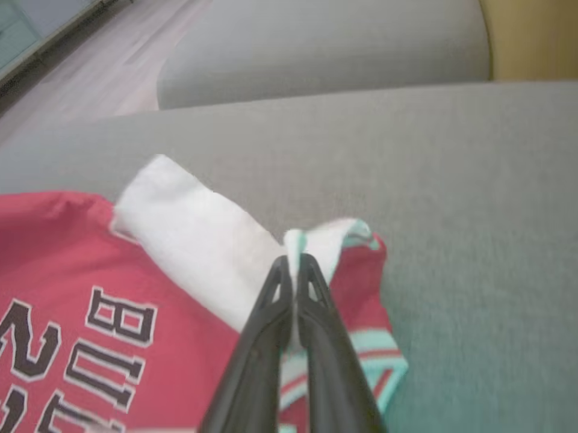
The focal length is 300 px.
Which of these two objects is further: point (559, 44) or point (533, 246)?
point (559, 44)

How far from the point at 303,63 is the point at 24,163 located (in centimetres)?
42.2

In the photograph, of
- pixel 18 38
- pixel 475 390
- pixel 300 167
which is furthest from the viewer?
pixel 18 38

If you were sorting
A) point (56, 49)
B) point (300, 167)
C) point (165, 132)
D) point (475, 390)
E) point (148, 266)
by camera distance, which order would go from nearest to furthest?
point (475, 390) → point (148, 266) → point (300, 167) → point (165, 132) → point (56, 49)

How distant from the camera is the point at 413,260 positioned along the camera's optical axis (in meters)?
0.178

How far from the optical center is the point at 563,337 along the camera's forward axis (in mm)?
135

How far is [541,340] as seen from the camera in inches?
5.36

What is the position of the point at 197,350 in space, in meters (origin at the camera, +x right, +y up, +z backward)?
(-0.055, -0.081, -0.171)

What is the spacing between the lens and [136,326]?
0.190 m

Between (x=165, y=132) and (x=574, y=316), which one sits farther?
(x=165, y=132)

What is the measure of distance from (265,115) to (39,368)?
30.1 cm

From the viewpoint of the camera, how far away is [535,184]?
0.196m

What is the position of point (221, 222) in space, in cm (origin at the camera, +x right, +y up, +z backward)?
(-3.2, -0.3, -14.2)

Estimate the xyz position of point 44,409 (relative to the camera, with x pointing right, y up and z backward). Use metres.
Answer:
(-0.153, -0.120, -0.170)

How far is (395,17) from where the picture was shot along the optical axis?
47.5cm

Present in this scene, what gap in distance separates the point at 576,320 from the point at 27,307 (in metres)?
0.359

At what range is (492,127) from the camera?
24.6cm

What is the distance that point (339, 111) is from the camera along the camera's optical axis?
1.022 ft

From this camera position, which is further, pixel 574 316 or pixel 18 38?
pixel 18 38

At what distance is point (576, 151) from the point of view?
0.210 m

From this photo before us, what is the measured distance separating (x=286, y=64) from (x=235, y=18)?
25.8 cm

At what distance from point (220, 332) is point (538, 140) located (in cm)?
27.0

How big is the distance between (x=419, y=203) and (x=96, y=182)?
33.0 cm
